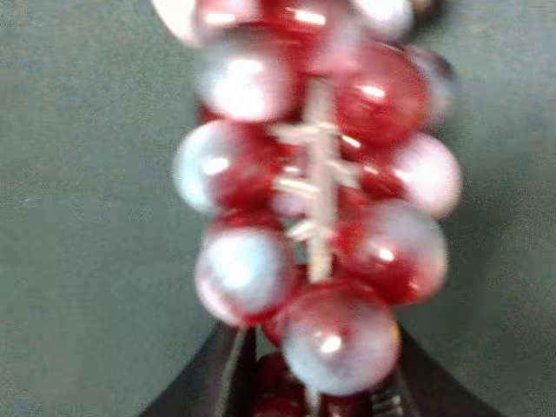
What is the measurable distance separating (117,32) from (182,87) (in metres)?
0.029

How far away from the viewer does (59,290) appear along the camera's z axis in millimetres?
217

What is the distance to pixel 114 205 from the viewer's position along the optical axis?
0.209m

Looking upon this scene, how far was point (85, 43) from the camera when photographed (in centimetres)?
19.2

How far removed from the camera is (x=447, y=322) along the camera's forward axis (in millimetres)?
234

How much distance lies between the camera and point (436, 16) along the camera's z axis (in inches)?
7.79

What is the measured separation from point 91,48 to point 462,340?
0.640 ft

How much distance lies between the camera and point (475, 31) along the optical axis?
7.90 inches

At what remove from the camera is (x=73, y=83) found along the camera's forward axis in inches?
7.69

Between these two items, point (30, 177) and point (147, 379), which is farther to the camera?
point (147, 379)

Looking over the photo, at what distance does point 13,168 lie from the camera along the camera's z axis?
202 millimetres

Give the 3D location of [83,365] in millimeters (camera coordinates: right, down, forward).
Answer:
(-82, 68, 227)

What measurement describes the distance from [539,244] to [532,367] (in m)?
0.060

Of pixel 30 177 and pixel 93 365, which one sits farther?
pixel 93 365

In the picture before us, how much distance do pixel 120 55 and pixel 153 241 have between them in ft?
0.239

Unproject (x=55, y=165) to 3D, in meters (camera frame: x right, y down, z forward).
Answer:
(-0.085, -0.015, 0.203)

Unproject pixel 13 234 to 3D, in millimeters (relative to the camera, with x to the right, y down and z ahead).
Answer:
(-104, 12, 209)

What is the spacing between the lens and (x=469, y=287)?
230 millimetres

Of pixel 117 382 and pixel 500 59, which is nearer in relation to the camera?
pixel 500 59

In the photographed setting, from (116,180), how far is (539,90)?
169 mm

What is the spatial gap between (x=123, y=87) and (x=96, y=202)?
0.152 feet
